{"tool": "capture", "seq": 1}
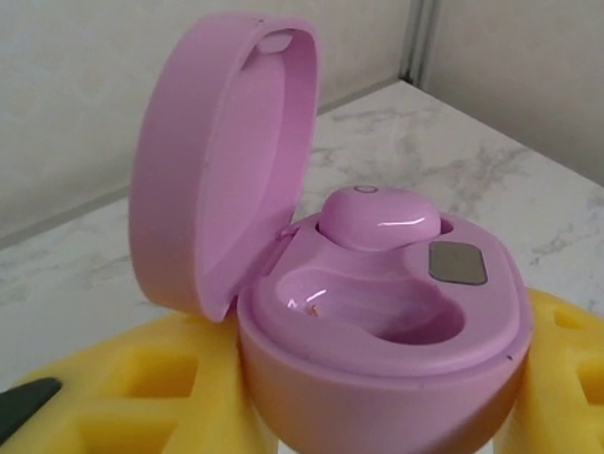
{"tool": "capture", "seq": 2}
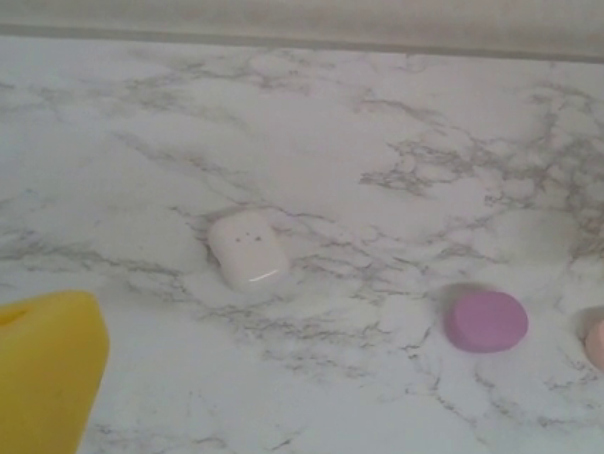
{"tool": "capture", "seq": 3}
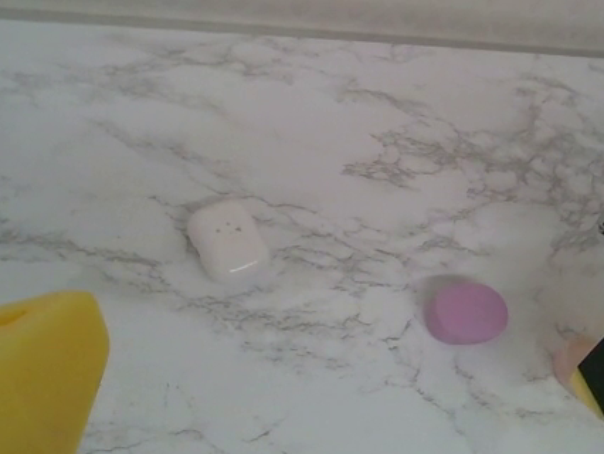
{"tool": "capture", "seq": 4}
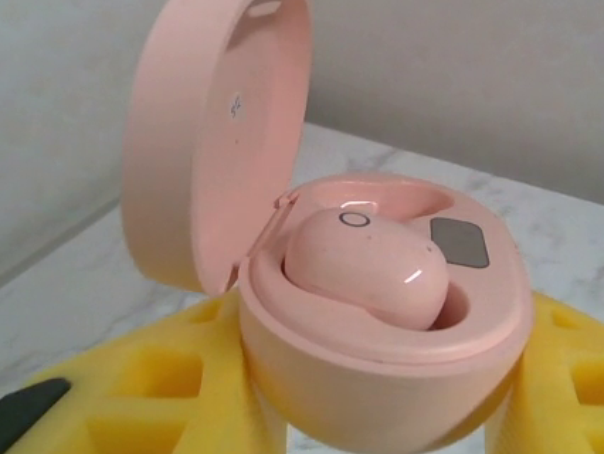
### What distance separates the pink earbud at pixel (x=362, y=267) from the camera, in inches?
around 2.6 inches

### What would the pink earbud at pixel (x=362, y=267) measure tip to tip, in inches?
around 0.8 inches

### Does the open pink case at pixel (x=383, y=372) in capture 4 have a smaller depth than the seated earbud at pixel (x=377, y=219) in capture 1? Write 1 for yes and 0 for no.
1

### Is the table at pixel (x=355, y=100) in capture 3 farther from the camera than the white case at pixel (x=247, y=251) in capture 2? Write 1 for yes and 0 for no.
1

